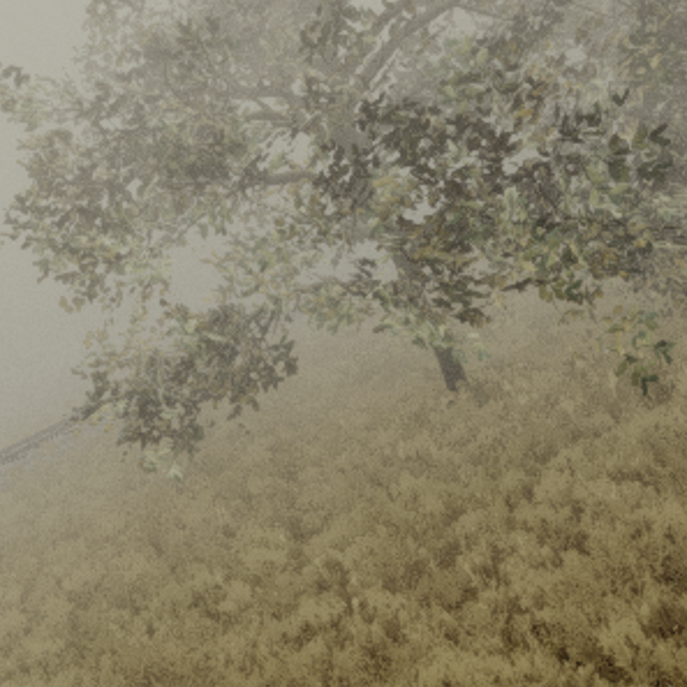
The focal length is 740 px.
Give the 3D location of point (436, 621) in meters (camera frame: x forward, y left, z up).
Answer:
(7.43, -0.74, -2.49)

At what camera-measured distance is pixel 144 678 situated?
26.7 ft

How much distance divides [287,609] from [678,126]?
33.6ft

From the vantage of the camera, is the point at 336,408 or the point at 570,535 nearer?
the point at 570,535

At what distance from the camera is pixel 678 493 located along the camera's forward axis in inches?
338

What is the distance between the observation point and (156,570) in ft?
33.0

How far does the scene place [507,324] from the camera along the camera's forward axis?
64.0 feet

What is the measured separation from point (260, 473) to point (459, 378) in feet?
13.1

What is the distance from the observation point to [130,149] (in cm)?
1175

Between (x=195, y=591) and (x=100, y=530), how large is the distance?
3896mm

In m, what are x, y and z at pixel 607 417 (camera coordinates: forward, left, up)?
(11.47, -3.48, -0.95)

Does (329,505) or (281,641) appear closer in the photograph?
(281,641)

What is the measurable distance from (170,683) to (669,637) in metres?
4.21

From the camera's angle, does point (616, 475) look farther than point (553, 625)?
Yes

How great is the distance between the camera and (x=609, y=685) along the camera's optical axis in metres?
6.02

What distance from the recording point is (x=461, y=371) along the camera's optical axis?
14270 millimetres

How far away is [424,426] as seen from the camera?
40.1ft

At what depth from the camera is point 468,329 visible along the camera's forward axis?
68.7ft

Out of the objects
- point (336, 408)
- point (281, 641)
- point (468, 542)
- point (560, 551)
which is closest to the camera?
point (281, 641)

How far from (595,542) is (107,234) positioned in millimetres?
7152

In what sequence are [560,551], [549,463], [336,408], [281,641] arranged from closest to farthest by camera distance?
[281,641] → [560,551] → [549,463] → [336,408]

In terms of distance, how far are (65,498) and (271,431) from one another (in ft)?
15.4

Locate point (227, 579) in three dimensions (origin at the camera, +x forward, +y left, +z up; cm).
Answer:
(1016, 163, -311)
